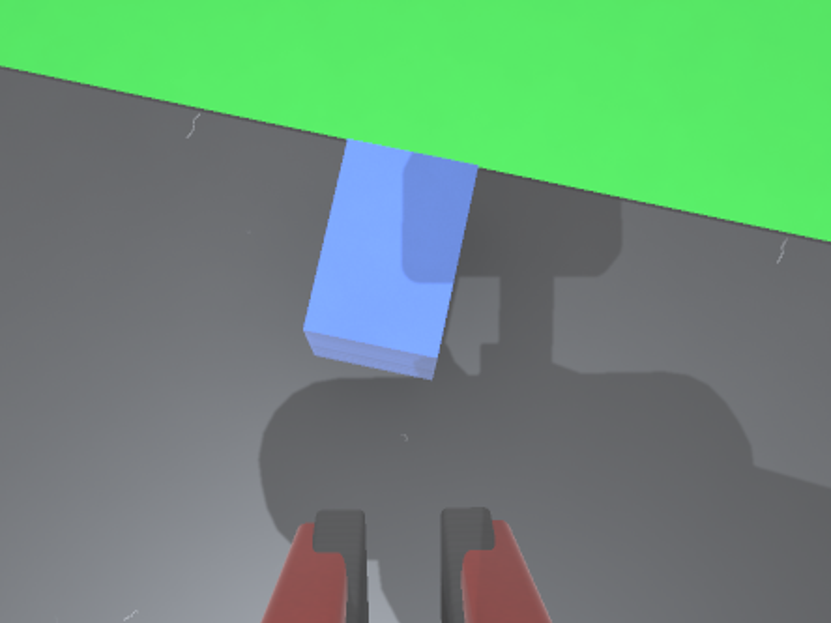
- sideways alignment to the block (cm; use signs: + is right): -0.2
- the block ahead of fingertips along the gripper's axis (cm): 16.6
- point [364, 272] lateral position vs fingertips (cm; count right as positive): -1.0
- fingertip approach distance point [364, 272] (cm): 16.4
